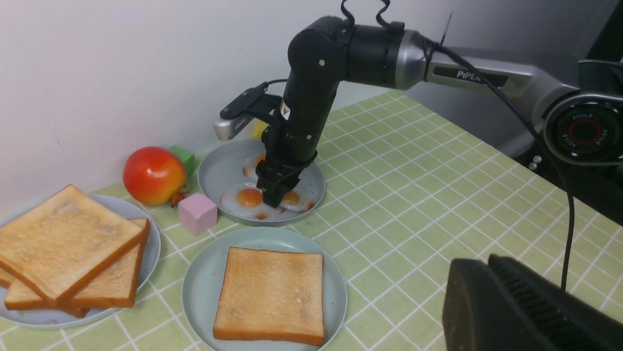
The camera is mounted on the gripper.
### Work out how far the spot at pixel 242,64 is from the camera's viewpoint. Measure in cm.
The depth is 67.3 cm.

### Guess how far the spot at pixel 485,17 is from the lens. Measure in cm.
That's 109.8 cm.

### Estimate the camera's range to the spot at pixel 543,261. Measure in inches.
26.5 in or so.

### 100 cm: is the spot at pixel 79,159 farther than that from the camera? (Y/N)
N

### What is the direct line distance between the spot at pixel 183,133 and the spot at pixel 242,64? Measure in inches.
~5.5 in

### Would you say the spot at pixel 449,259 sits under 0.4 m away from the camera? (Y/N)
N

